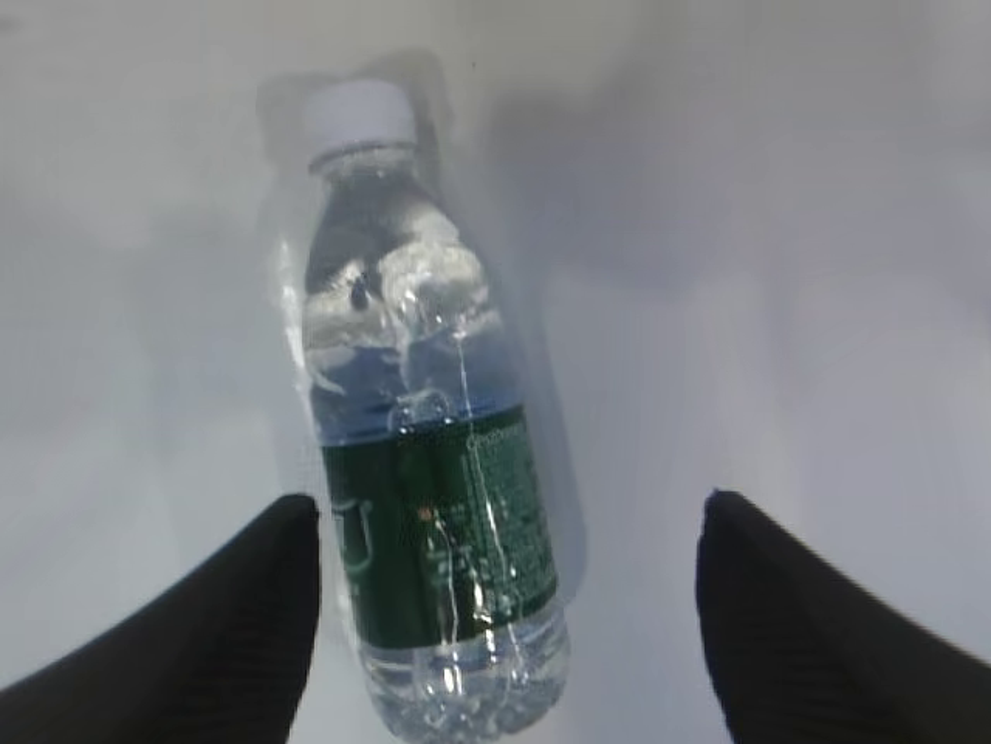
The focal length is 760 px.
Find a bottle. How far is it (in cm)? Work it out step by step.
Location: (418, 399)
Edge pixels: (318, 430), (520, 391)
Size in pixels = sqrt((520 - 318)**2 + (430 - 391)**2) = 206 px
Physical size ~ 6.0 cm
Distance = focal length * physical size / size in pixels = 760 * 6.0 / 206 = 22.1 cm
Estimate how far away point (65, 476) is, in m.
0.24
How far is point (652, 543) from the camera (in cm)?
25.9
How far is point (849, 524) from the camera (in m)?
0.27
